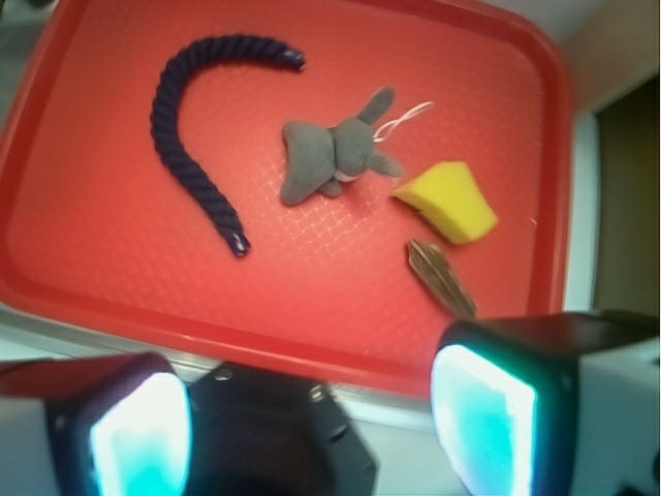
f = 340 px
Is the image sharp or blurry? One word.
Blurry
Please report the distance between the lens and the grey plush toy @ (331, 156). [millimetres] Answer in a sentence.
Along the camera's viewing axis, the grey plush toy @ (331, 156) is 211 mm out.
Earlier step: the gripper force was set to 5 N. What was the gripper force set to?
5 N
Any idea how far the grey plush toy @ (331, 156) is from the yellow sponge @ (449, 203)? [millimetres] Answer in a sentence.
The real-world distance between the grey plush toy @ (331, 156) and the yellow sponge @ (449, 203) is approximately 83 mm.
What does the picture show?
A gripper's view of a red tray holding a dark twisted rope, a grey plush toy, a yellow foam-like piece and a brown wood-like piece.
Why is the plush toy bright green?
It isn't green; it's grey.
